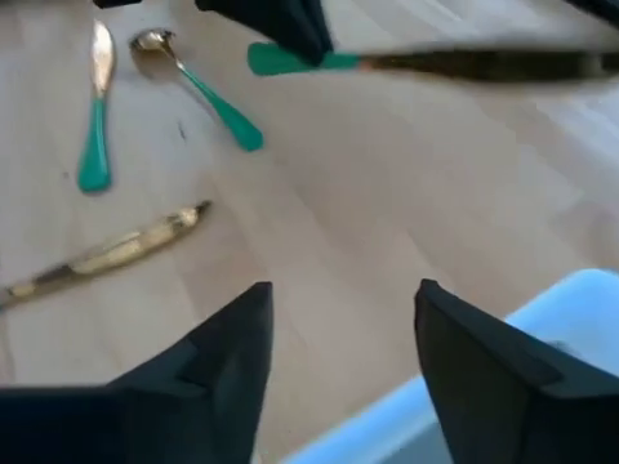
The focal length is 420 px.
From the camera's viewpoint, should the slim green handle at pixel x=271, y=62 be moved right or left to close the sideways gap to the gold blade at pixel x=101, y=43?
left
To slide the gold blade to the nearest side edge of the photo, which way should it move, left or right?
left
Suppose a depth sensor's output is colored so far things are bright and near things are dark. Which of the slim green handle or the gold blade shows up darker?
the slim green handle
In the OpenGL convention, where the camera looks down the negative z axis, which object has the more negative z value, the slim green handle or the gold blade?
the gold blade
